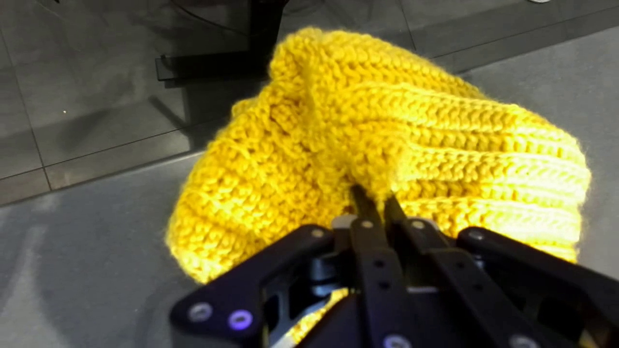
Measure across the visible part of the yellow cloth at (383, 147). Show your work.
Actual span ≈ 19.6 cm
Endpoints: (200, 158), (574, 137)
Span in the image = sqrt((574 - 200)^2 + (158 - 137)^2) = 375 px
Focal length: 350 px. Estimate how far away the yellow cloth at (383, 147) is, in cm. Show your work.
Distance from the camera = focal length * actual span / span in the image = 350 * 19.6 / 375 = 18.3 cm
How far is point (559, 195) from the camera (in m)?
0.185
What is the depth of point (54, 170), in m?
0.991
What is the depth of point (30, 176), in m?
0.984
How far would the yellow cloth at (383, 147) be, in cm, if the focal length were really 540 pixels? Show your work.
Distance from the camera = focal length * actual span / span in the image = 540 * 19.6 / 375 = 28.2 cm
